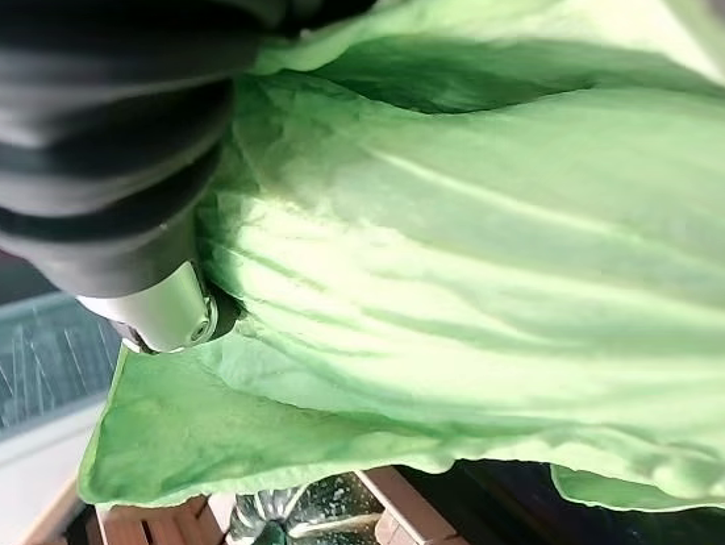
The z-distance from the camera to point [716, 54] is 68mm.
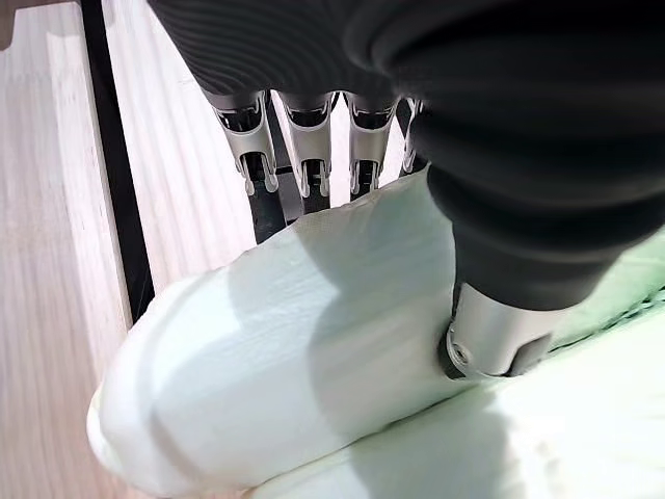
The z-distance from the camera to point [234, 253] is 161mm.
